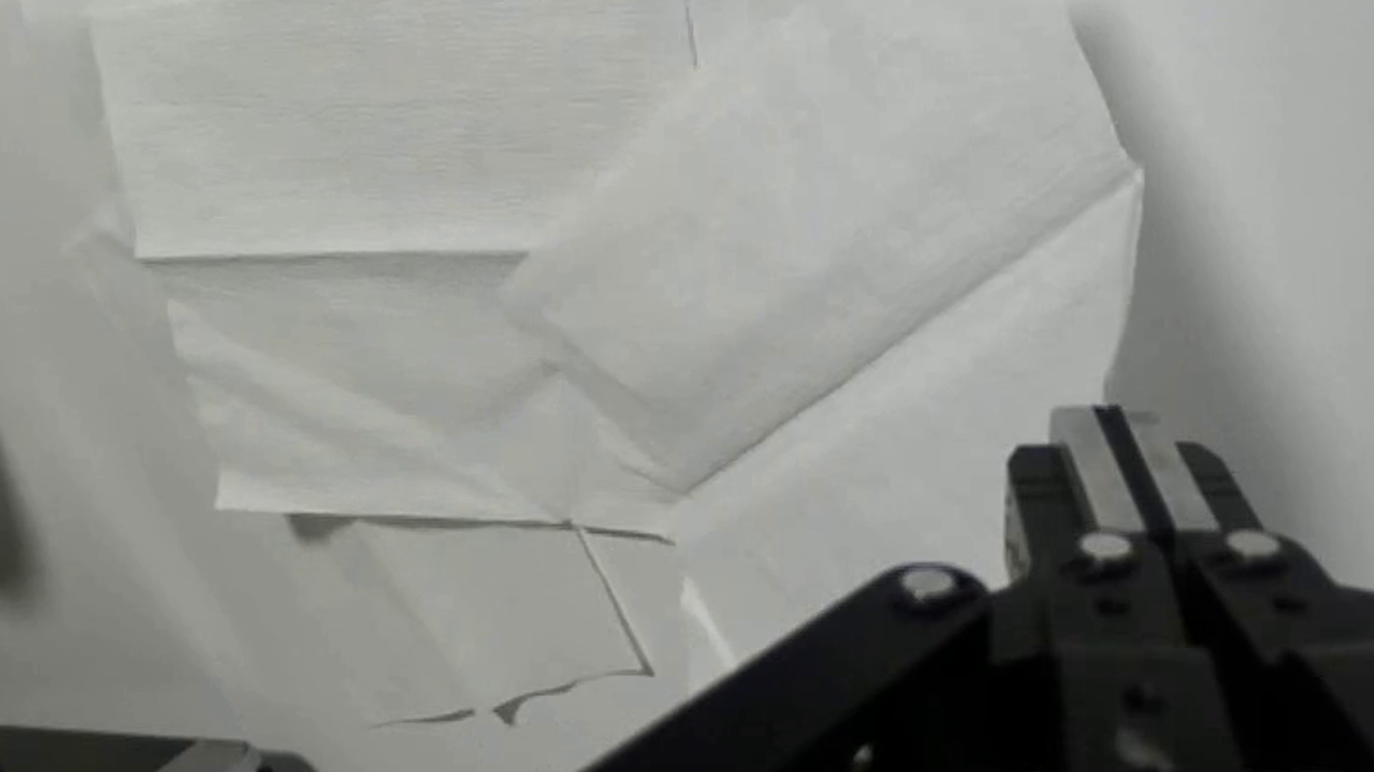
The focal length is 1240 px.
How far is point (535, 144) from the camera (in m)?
0.309
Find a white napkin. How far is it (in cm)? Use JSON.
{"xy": [878, 148], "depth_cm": 26.4}
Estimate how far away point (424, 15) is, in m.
0.307
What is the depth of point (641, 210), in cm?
30.1
